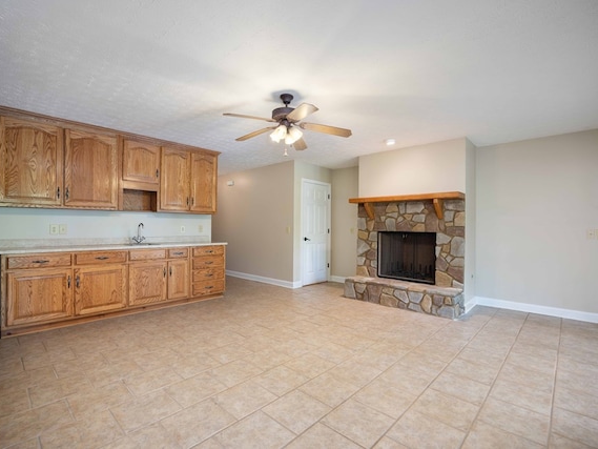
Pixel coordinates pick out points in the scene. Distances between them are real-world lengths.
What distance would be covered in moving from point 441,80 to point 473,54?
1.26 ft

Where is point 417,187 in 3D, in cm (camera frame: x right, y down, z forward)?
(177, -55, 460)

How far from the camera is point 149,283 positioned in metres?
4.10

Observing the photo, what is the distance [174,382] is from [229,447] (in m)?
0.87

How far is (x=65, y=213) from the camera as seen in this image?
3.86 metres

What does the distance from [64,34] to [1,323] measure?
2.85 m

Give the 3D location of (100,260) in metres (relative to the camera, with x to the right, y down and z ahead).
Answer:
(-2.39, 0.43, 3.67)

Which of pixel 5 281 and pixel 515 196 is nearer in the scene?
pixel 5 281

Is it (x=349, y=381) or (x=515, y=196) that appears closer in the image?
(x=349, y=381)

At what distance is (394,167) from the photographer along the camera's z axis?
4.84 metres

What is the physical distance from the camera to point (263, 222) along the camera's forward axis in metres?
6.21

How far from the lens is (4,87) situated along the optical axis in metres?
2.77

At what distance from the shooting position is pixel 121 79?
264 cm

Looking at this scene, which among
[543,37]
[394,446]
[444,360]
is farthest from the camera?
[444,360]

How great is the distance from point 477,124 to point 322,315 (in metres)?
3.00

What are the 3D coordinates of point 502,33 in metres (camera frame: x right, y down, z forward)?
(1.31, -1.23, 1.99)

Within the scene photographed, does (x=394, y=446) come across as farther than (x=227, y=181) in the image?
No

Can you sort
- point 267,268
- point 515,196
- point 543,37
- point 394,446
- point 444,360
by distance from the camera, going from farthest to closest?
point 267,268, point 515,196, point 444,360, point 543,37, point 394,446

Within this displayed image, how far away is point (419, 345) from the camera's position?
10.0 feet

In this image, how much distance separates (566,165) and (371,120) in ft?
8.90

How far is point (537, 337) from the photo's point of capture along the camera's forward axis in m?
3.31

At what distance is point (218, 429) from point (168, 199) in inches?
137

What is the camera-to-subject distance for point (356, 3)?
1.74m
